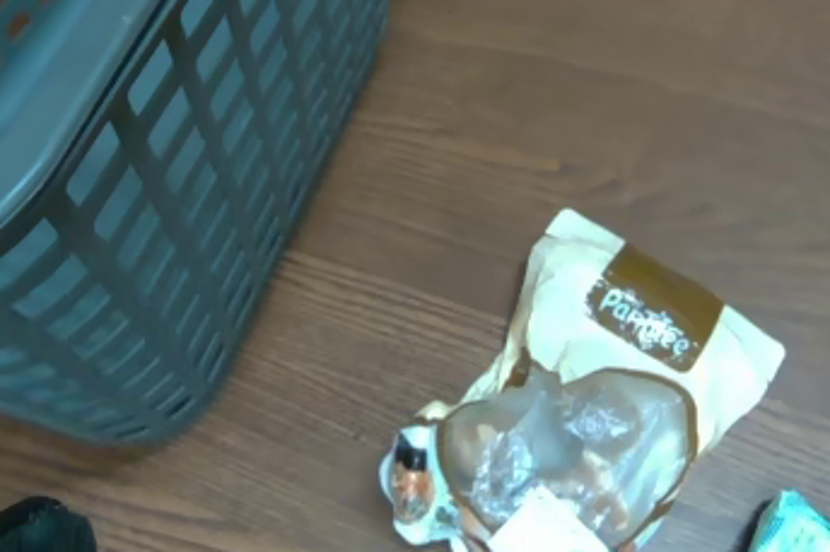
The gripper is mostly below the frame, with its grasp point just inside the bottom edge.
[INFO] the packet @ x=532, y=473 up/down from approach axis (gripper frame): 19.1 cm down
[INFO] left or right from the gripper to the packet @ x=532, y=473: right
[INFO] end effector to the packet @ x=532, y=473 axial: 23.3 cm
